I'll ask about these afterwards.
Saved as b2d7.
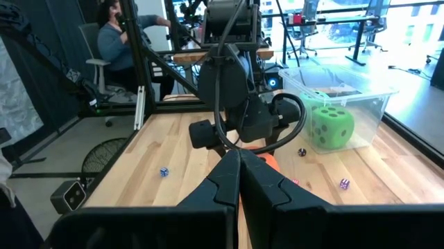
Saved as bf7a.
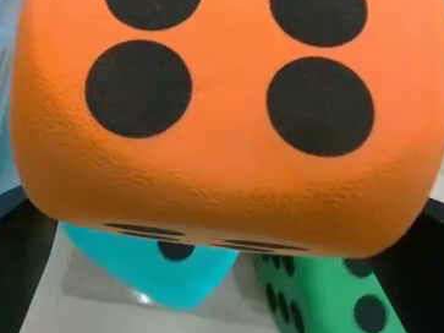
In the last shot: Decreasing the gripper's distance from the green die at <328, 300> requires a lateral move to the right.
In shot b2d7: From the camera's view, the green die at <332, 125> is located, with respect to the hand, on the right.
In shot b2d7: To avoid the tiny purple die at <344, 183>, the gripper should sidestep left.
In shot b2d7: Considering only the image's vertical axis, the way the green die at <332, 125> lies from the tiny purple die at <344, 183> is up.
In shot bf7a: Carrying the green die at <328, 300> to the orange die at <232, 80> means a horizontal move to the left in the frame.
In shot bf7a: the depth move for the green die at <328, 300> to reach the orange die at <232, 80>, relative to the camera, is closer
